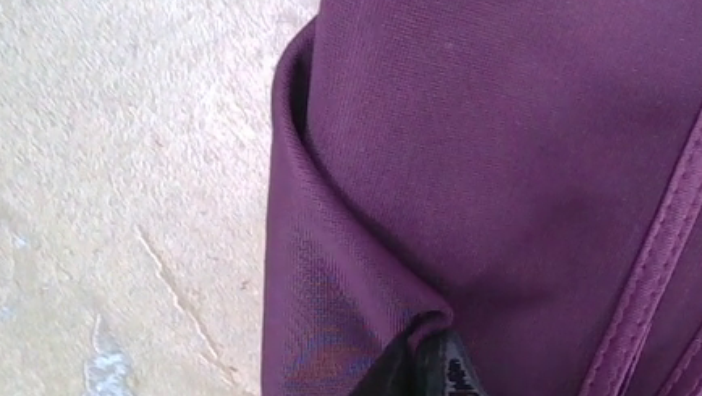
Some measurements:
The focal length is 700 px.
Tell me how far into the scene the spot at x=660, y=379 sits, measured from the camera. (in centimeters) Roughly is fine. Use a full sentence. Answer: Measured from the camera, the spot at x=660, y=379 is 14 centimeters away.
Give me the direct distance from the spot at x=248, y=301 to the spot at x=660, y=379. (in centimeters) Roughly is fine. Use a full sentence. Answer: Taking depth into account, the spot at x=248, y=301 and the spot at x=660, y=379 are 9 centimeters apart.
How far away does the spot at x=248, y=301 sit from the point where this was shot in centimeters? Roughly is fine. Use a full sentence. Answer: From where the picture was taken, the spot at x=248, y=301 is about 16 centimeters away.
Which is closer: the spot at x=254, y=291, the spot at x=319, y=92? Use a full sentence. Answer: Of the spot at x=254, y=291 and the spot at x=319, y=92, the lower depth value goes to the spot at x=319, y=92.
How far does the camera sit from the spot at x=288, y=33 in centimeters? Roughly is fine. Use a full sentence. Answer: Seen from the camera, the spot at x=288, y=33 lies at a depth of 13 centimeters.
